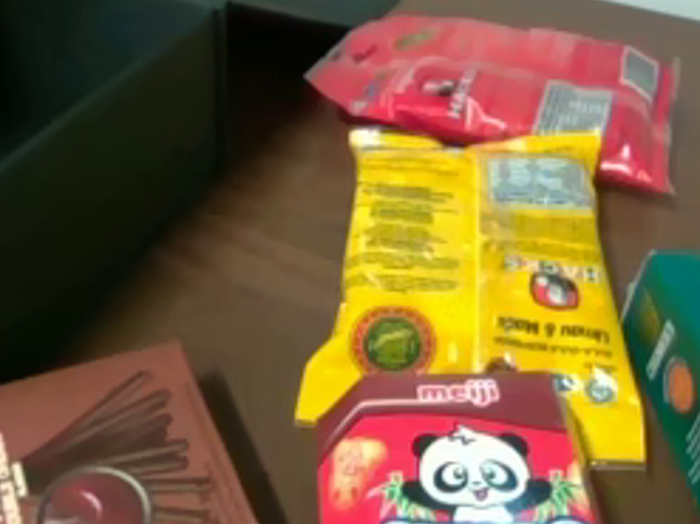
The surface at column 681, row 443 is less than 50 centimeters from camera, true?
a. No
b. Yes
b.
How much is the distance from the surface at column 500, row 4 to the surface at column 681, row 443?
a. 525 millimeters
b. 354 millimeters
b.
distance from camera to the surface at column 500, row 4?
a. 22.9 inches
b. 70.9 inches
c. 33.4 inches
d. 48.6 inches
a.
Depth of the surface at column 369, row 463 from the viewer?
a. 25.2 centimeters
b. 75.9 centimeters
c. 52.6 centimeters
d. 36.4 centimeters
a.
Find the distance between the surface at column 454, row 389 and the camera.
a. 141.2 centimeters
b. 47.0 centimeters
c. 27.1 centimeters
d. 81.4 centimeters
c.
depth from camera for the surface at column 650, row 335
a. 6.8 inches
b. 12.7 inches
b.
